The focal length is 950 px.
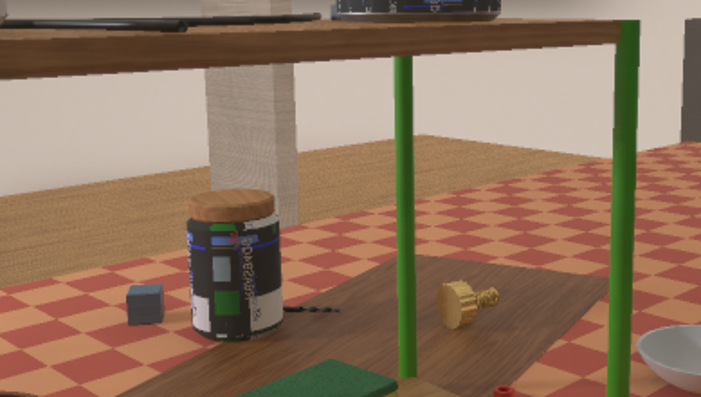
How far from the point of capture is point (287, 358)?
2.445 ft

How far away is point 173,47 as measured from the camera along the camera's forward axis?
0.33 m

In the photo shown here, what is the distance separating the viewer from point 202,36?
13.19 inches

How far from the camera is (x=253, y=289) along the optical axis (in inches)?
30.52

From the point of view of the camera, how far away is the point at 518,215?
3.932 feet

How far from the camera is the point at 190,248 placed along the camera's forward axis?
78.4 centimetres
